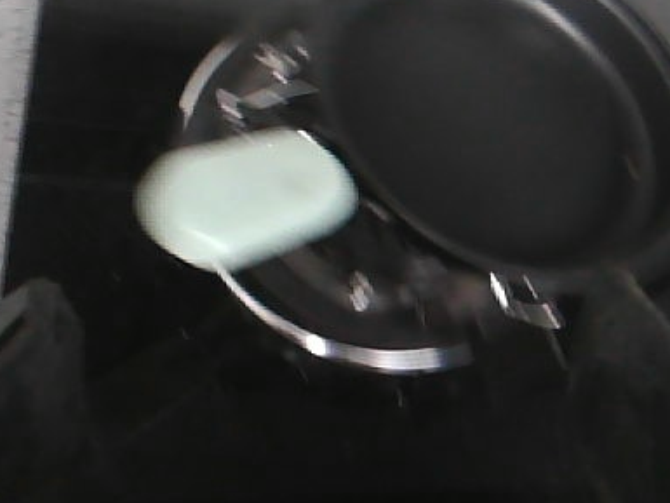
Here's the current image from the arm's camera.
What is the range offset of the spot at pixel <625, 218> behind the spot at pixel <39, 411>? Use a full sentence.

Subtracting the depth of the spot at pixel <39, 411> from that of the spot at pixel <625, 218> gives 21.5 centimeters.

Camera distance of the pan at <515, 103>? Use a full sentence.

In camera coordinates, the pan at <515, 103> has a depth of 33.2 centimeters.

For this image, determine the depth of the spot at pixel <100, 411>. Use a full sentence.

The spot at pixel <100, 411> is at a depth of 30.4 centimeters.

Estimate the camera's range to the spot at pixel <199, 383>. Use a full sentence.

From the lens, the spot at pixel <199, 383> is about 31.8 centimeters away.

